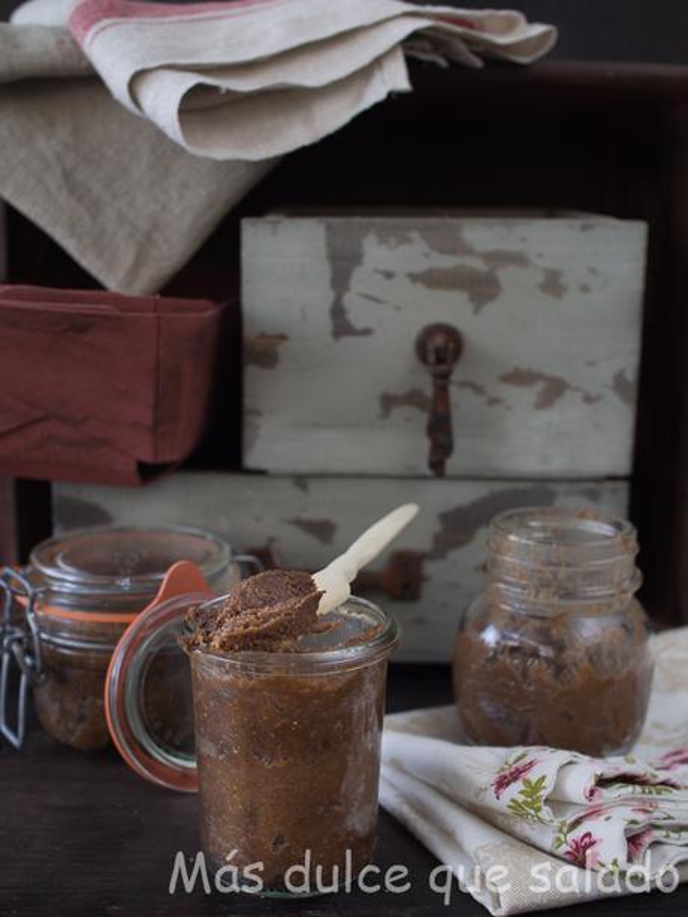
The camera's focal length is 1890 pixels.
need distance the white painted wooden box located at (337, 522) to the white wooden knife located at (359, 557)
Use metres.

About 0.149 m.

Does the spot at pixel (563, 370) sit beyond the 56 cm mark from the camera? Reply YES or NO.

YES.

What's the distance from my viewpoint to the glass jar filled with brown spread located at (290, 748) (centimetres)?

About 66.7 cm.

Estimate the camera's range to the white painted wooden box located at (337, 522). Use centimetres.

About 87.3 cm.

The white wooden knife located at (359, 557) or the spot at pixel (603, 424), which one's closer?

The white wooden knife located at (359, 557).

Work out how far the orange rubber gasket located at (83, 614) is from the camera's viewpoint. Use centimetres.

About 77.3 cm.

